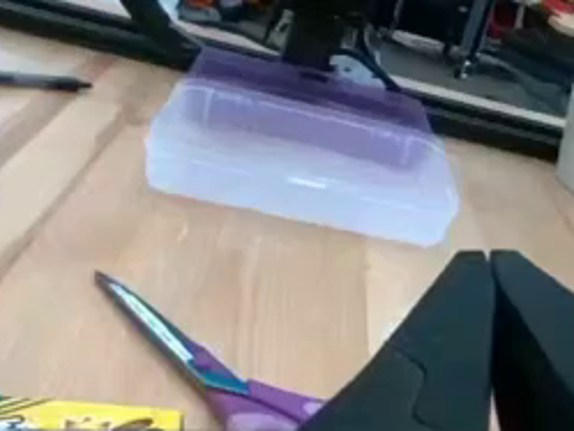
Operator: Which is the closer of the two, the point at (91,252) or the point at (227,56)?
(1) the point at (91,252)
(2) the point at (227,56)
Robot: 1
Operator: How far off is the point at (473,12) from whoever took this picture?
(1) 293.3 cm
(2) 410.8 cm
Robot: 2
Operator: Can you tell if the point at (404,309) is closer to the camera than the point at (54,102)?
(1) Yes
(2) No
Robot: 1
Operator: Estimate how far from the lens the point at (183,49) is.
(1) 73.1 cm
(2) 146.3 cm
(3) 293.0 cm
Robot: 1
